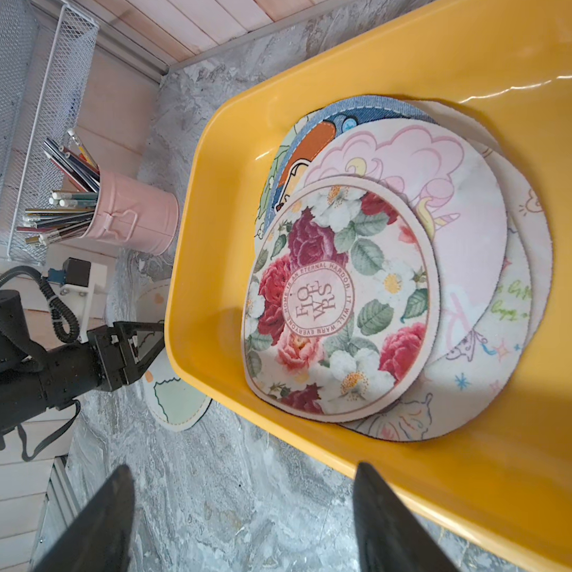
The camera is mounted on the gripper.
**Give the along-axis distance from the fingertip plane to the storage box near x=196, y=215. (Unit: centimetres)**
30.0 cm

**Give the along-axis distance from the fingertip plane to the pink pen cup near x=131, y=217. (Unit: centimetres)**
39.1 cm

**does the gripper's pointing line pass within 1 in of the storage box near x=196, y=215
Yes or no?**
no

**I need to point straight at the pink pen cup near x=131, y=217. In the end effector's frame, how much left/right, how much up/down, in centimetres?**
left: 15.7 cm, down: 5.0 cm

